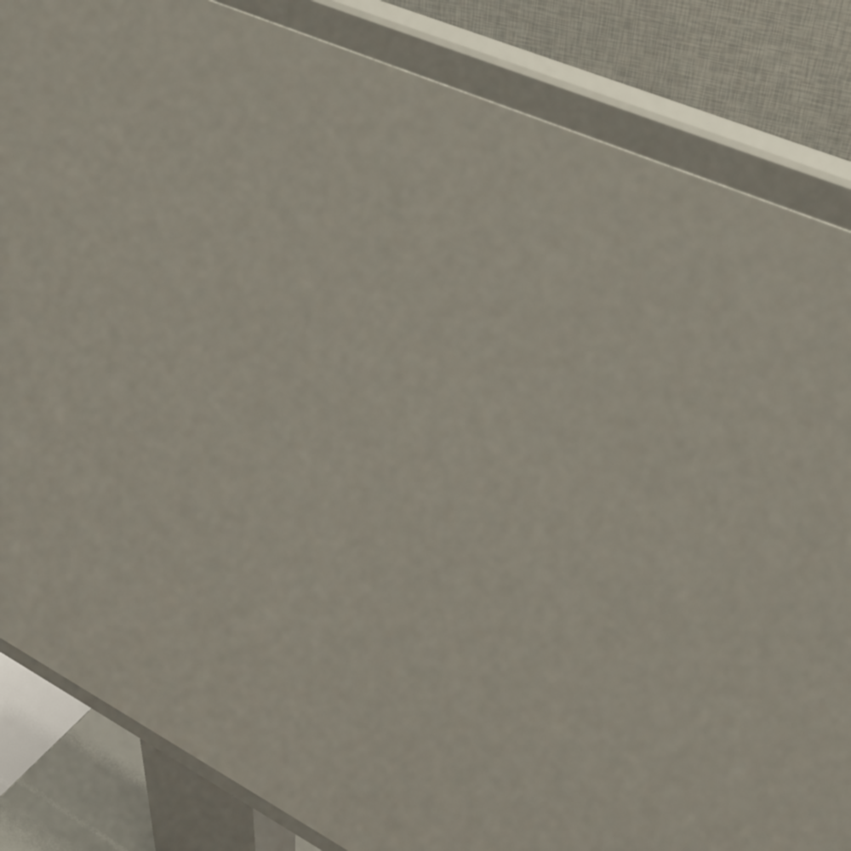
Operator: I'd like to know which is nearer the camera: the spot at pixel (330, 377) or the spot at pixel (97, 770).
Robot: The spot at pixel (330, 377).
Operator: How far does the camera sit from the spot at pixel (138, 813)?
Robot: 65.1 cm.
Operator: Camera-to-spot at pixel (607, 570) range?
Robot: 34.9 cm.
